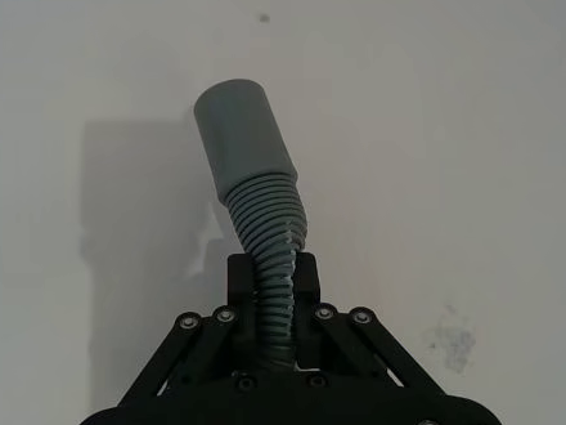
Is the separation between the pipe located at <269, 223> and the camera under 41cm? Return JSON.
Answer: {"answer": true}
Which is the more faraway one, the point at <346, 110> or the point at <3, 321>? Return JSON.
Answer: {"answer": "point at <346, 110>"}
Quick one: the point at <522, 362> nearer the lens than the plain cuff located at <242, 132>? Return JSON.
Answer: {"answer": false}
Depth estimate for the point at <27, 21>, please. Measure in centimetres. Return JSON.
Answer: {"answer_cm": 25.0}
